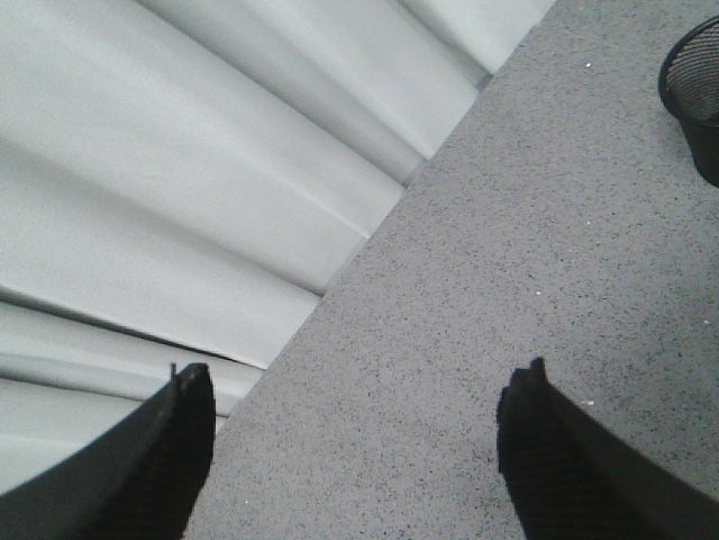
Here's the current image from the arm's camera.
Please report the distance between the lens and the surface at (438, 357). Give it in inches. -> 19.9 in
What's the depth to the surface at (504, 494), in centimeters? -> 42.4 cm
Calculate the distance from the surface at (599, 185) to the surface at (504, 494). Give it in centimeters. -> 26.4 cm
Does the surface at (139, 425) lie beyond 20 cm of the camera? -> No
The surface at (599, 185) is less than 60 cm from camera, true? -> Yes
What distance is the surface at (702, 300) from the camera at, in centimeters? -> 39.4 cm
